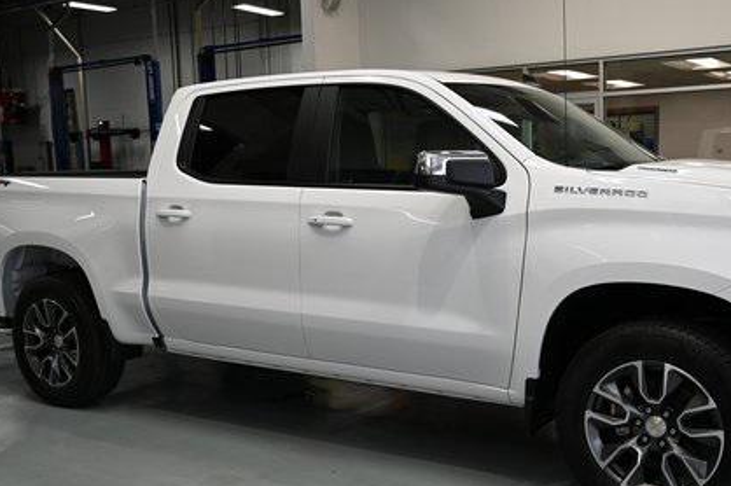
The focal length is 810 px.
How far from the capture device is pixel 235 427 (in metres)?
4.48

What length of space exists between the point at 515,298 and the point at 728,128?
7906 mm

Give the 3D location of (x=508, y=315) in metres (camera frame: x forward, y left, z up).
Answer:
(3.21, -0.57, -0.29)

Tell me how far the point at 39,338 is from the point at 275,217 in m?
1.97

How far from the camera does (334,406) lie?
4.78m

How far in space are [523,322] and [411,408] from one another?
170 centimetres

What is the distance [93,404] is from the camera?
4967 millimetres

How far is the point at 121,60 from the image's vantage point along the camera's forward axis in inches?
675

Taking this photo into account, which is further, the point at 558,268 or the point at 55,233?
the point at 55,233

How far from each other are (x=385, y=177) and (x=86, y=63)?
1640 centimetres

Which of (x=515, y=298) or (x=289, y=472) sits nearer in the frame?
(x=515, y=298)

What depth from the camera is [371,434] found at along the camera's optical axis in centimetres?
425

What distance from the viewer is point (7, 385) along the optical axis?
5.60 metres

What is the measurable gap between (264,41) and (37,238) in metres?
11.4

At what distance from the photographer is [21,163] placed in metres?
22.4

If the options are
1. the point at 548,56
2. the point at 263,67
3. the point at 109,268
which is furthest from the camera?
the point at 263,67

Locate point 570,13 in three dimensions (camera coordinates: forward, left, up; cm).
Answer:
(991, -253, 283)

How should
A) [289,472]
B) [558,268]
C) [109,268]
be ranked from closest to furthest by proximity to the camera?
1. [558,268]
2. [289,472]
3. [109,268]

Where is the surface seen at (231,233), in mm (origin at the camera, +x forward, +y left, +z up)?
(4035, 647, 44)

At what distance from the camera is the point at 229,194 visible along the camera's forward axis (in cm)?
407

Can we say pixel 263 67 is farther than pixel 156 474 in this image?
Yes

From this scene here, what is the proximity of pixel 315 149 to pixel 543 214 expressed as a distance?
1.23 metres

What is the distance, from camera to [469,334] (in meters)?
3.30
